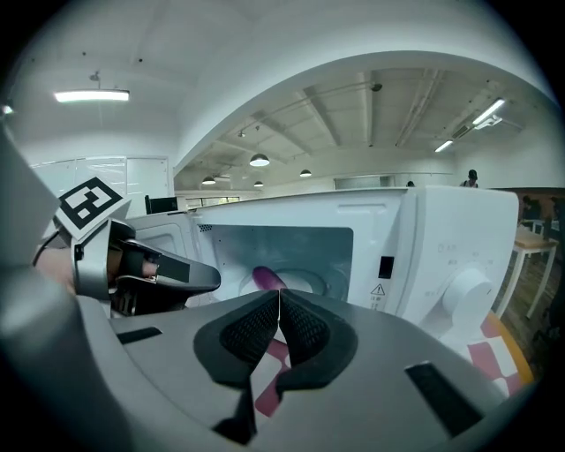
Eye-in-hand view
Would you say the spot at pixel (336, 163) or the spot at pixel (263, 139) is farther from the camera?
The spot at pixel (336, 163).
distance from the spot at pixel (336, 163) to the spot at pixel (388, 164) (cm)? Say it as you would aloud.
Two hundred fifty-five centimetres.
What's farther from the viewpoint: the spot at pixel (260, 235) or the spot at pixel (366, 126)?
The spot at pixel (366, 126).
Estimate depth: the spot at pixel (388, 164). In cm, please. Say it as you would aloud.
Four hundred ninety-eight centimetres.
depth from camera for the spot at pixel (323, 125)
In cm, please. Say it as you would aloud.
Three hundred ninety-nine centimetres.
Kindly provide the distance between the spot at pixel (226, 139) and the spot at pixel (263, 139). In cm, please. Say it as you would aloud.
One hundred thirty-eight centimetres.
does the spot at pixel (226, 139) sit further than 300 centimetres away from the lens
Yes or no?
Yes.
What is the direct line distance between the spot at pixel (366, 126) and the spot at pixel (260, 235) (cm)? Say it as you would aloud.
Five hundred seventy centimetres.
